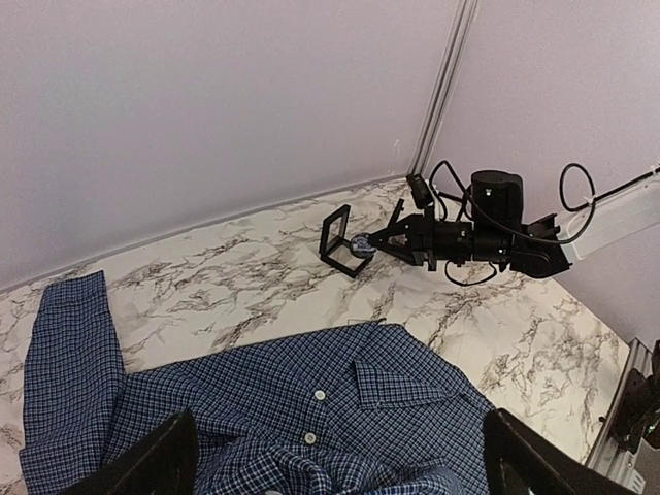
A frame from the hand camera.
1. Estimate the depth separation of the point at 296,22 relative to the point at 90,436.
225 millimeters.
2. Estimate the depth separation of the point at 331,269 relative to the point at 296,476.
386 millimeters.
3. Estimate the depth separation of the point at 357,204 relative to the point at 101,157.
322 millimeters.
